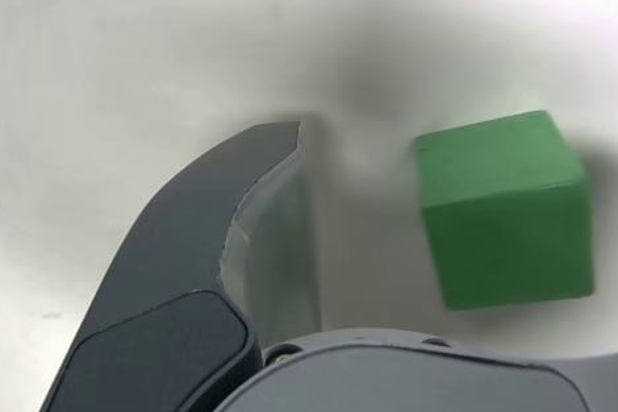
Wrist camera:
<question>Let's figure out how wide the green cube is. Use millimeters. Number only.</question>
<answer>39</answer>
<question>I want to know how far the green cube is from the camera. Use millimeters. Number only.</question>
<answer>127</answer>
